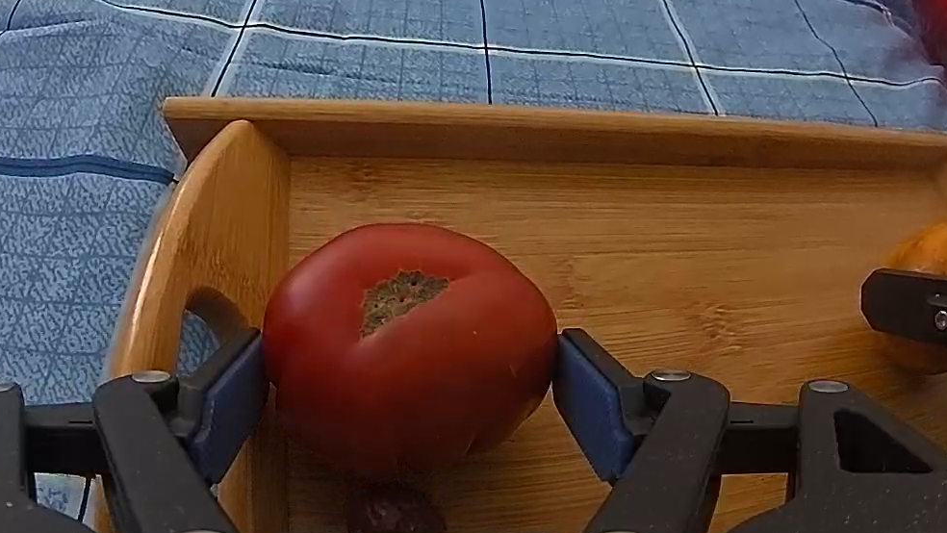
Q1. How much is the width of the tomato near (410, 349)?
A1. 2.3 inches

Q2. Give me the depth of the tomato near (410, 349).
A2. 5.2 inches

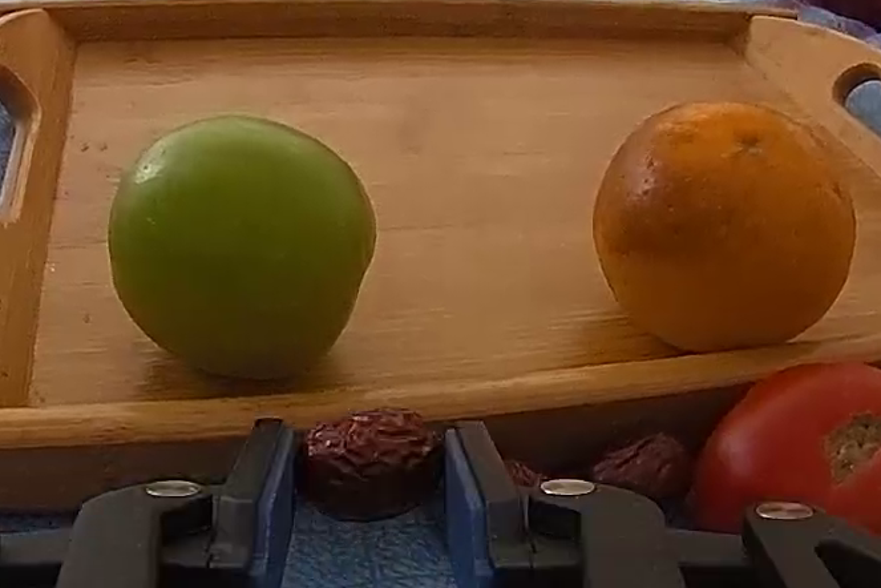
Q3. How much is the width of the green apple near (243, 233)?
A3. 2.2 inches

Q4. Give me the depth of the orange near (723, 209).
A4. 8.7 inches

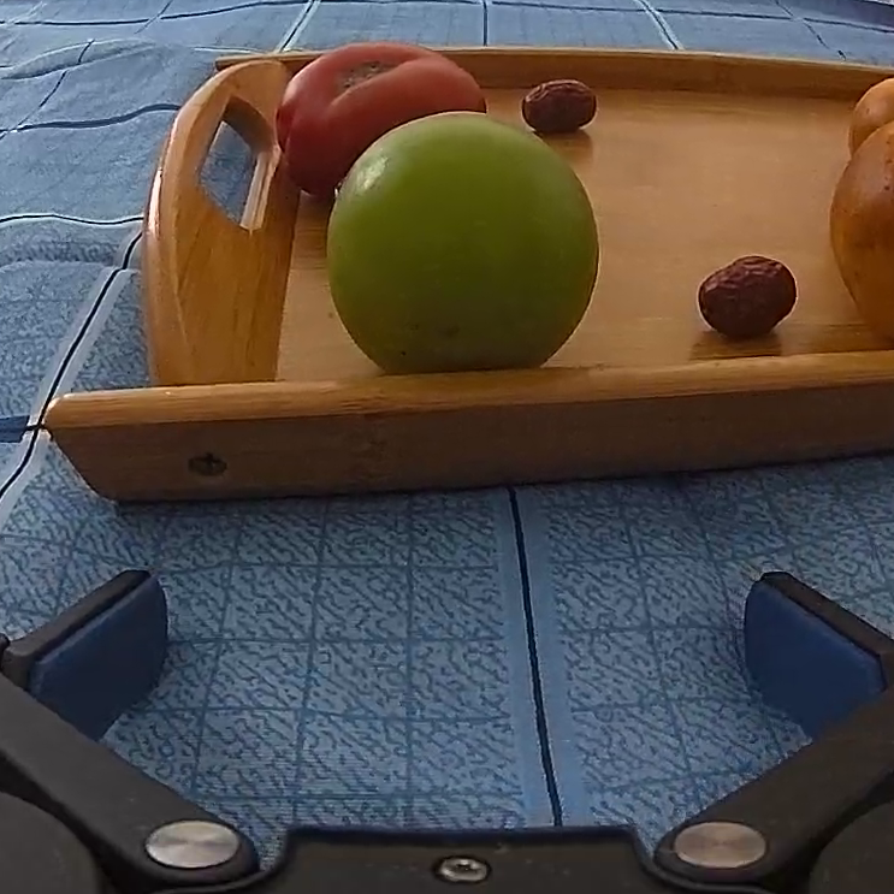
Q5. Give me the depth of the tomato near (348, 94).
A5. 10.5 inches

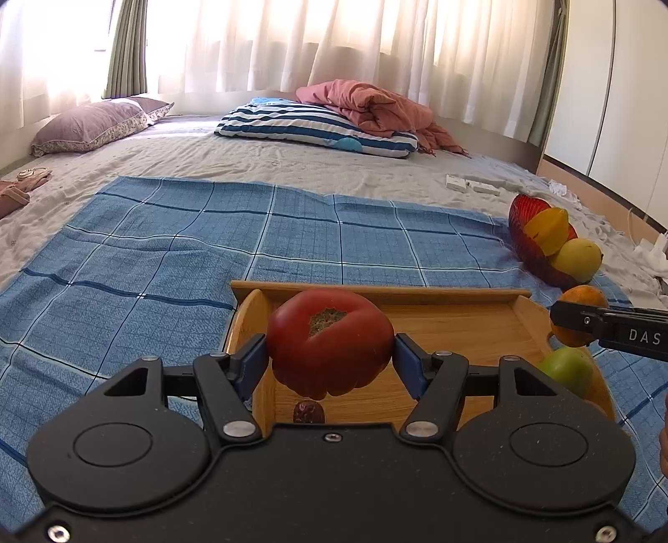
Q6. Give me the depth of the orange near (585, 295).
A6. 6.9 inches

